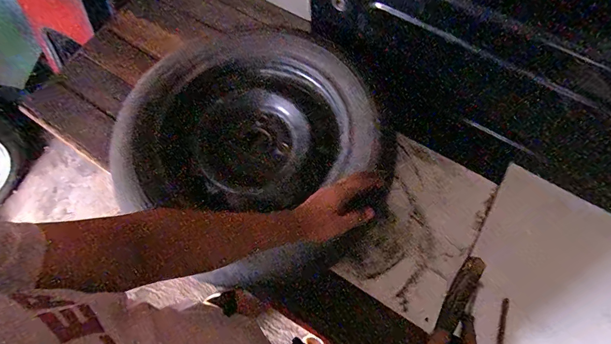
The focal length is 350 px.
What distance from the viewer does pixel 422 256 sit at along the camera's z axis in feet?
2.391

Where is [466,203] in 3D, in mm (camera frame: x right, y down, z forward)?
(363, 71, 780)

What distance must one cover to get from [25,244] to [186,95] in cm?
49.2

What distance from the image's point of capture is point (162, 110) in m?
0.688

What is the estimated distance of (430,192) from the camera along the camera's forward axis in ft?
2.557

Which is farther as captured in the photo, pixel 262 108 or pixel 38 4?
pixel 38 4

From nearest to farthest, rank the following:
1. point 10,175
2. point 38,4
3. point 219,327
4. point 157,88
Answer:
point 219,327, point 157,88, point 38,4, point 10,175

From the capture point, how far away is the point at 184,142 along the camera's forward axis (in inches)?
27.58

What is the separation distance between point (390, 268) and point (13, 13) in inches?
58.03

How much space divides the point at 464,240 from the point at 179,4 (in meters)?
1.120

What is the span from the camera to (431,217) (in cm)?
76.1

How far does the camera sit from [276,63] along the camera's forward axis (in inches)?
28.84

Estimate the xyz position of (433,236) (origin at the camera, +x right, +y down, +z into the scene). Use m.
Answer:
(0.275, 0.139, 0.745)

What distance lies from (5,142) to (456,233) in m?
1.770

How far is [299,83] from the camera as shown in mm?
724

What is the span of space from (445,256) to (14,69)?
1539 millimetres

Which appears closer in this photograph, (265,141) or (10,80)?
(265,141)

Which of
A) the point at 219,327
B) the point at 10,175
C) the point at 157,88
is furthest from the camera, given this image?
the point at 10,175

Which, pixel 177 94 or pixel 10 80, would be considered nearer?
pixel 177 94

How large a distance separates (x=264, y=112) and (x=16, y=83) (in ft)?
3.719

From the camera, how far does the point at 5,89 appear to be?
1.269 metres

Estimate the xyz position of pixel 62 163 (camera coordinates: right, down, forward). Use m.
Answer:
(-1.088, -0.036, 1.553)

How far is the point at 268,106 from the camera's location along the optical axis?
72.1 cm
